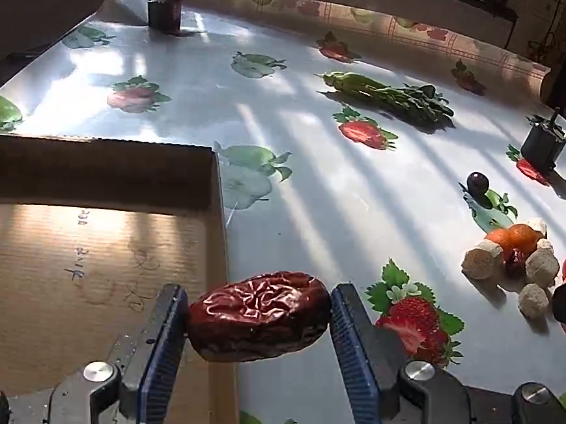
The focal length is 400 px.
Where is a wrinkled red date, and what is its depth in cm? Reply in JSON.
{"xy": [269, 315], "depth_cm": 9.9}
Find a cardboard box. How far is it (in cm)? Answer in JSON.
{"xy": [49, 248], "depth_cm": 24.9}
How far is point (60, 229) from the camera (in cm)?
26.3
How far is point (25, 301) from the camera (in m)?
0.21
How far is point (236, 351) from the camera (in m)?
0.10
